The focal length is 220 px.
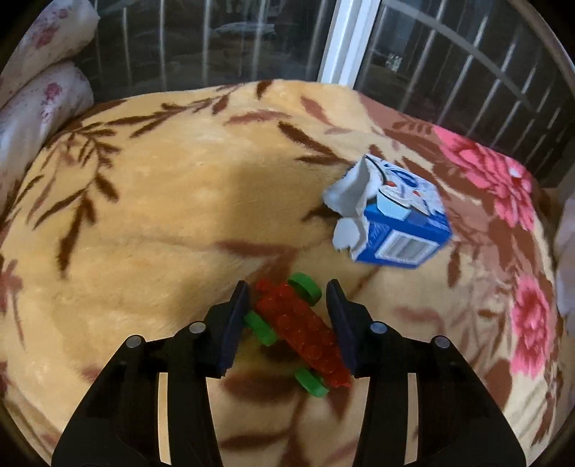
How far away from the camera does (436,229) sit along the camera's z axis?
0.387ft

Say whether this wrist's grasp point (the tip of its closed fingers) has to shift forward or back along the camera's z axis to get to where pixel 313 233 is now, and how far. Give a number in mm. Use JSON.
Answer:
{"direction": "forward", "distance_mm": 26}

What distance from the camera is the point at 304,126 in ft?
0.733

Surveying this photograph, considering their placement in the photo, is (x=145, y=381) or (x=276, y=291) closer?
(x=145, y=381)

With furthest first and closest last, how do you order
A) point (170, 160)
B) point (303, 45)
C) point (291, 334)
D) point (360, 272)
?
point (303, 45), point (170, 160), point (360, 272), point (291, 334)

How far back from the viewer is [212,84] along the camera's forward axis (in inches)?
14.96

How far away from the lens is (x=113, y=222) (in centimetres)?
13.1

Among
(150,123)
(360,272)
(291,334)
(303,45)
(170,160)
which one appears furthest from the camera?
(303,45)

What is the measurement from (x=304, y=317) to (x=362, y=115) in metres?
0.272

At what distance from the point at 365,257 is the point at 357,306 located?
0.064m

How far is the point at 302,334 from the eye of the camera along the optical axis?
0.281ft

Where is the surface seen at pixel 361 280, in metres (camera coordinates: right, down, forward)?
(0.049, 0.032, 0.142)

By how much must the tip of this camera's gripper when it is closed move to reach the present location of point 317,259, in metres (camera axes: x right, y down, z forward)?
(0.019, -0.017, 0.015)

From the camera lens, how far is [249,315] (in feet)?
0.312

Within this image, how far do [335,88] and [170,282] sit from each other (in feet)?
0.935

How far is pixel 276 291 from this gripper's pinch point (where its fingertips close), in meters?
0.034

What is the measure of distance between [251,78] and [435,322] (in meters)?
0.496

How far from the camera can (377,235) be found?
0.127 meters

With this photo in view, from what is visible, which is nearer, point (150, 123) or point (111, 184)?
point (111, 184)

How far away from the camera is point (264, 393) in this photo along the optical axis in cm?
9.4

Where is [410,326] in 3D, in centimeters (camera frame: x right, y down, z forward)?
(8.5, 6.6, 12.8)

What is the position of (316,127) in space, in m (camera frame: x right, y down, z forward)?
(0.031, -0.120, 0.229)

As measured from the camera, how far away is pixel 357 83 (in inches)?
14.40

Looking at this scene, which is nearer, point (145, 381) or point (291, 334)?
point (145, 381)

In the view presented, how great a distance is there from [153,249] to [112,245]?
1.44 inches

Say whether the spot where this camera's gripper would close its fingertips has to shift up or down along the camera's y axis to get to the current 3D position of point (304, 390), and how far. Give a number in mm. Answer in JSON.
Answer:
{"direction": "down", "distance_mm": 51}

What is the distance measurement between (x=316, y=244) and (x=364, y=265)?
0.123 feet
